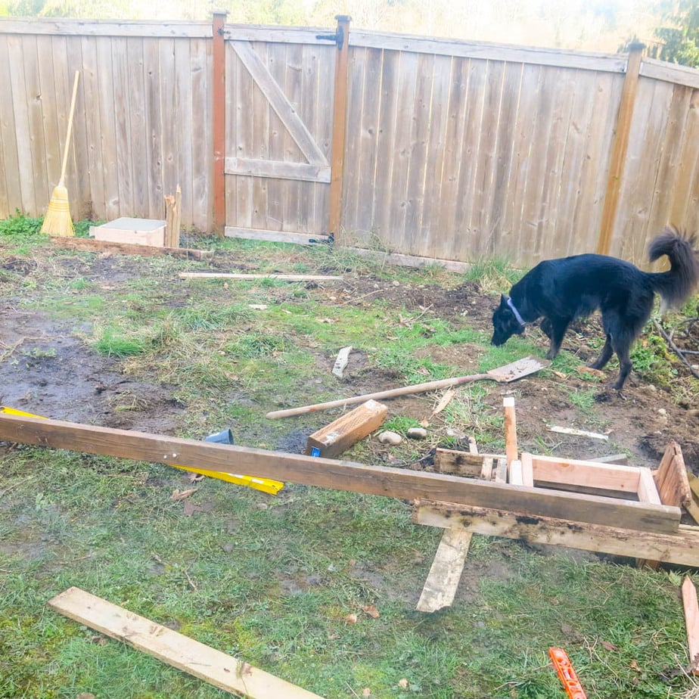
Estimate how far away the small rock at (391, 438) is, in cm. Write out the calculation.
Opposite edges: (377, 435), (402, 441)
True span: about 15.7 cm
Span in the image = sqrt((402 - 377)^2 + (441 - 435)^2) = 26 px
Focal length: about 640 px
Distance from the camera = focal length * true span / span in the image = 640 * 15.7 / 26 = 386.5 cm
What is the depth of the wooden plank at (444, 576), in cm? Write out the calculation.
Opposite edges: (460, 530), (430, 613)
True span: about 36.0 cm
Span in the image = sqrt((460 - 430)^2 + (613 - 530)^2) = 88 px
Distance from the camera = focal length * true span / span in the image = 640 * 36.0 / 88 = 261.8 cm
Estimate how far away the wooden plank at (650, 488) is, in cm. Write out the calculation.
Opposite edges: (640, 467), (650, 504)
True span: about 18.3 cm
Span in the image = sqrt((650 - 640)^2 + (504 - 467)^2) = 38 px
Distance from the camera = focal length * true span / span in the image = 640 * 18.3 / 38 = 308.2 cm
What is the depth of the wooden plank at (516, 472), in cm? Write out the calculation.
Opposite edges: (515, 460), (515, 485)
True span: about 12.3 cm
Span in the image = 485 - 460 = 25 px
Distance from the camera = focal length * true span / span in the image = 640 * 12.3 / 25 = 314.9 cm
